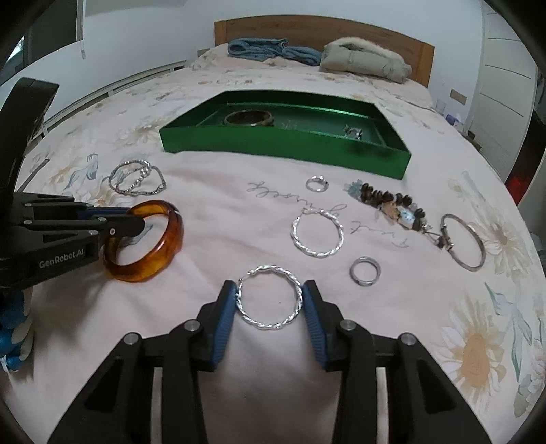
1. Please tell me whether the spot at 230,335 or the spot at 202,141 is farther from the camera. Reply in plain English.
That's the spot at 202,141.
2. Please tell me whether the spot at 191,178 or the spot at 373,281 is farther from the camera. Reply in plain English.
That's the spot at 191,178.
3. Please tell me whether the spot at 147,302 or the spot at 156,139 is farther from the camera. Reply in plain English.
That's the spot at 156,139.
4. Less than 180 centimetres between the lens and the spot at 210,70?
Yep.
